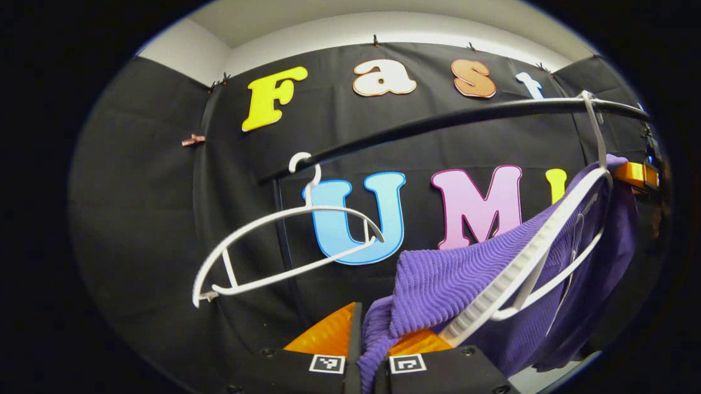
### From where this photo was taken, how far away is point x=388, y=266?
58 cm

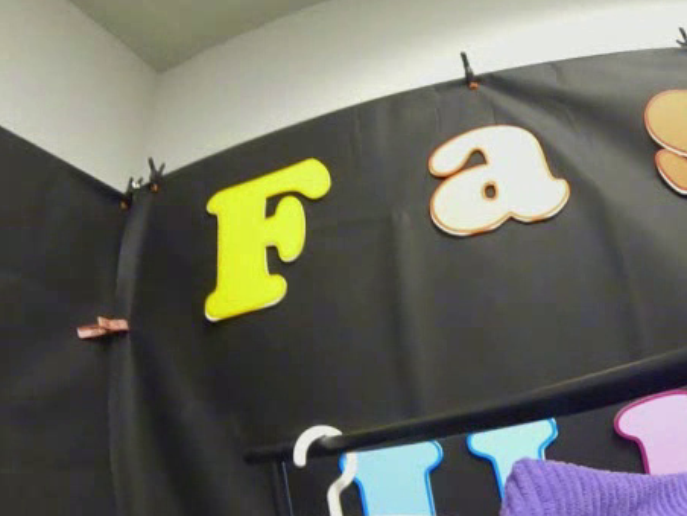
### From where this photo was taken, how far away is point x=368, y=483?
65 cm

